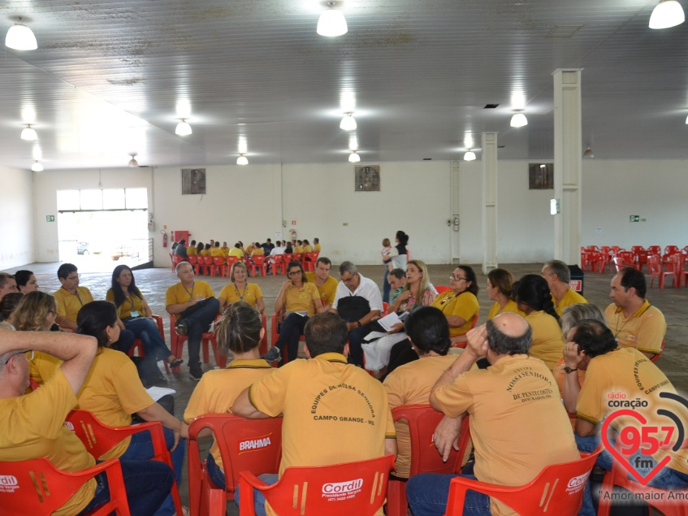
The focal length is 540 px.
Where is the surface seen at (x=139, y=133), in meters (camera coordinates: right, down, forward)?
(-4.89, -2.97, 12.82)

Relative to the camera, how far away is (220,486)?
2.39 m

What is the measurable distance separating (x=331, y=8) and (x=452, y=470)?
14.6 feet

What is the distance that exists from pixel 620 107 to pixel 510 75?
4.08 metres

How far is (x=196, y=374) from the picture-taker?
18.1 feet

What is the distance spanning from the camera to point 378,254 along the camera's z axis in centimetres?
2027

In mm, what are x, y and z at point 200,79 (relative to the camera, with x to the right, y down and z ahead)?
(-2127, -2642, 7965)

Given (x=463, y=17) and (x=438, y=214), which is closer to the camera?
(x=463, y=17)

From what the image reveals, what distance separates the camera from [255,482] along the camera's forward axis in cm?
187

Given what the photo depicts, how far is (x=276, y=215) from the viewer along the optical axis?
2038 centimetres

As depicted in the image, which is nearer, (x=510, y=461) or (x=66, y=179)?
(x=510, y=461)

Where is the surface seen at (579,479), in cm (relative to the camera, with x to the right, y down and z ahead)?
(83, 79, 194)

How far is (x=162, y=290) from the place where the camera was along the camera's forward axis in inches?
521

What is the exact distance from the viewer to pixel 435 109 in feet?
35.1

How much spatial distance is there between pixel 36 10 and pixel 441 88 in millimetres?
5956

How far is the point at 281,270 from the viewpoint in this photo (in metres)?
17.5

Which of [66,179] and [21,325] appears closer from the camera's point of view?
[21,325]

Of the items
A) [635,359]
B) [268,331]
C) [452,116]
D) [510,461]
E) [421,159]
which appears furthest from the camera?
[421,159]

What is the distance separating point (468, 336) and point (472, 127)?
11.6 m

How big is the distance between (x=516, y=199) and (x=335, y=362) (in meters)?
19.4

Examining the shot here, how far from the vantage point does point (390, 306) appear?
562cm

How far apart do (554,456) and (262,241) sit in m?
19.0

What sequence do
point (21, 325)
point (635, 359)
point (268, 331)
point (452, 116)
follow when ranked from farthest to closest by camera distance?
point (452, 116), point (268, 331), point (21, 325), point (635, 359)
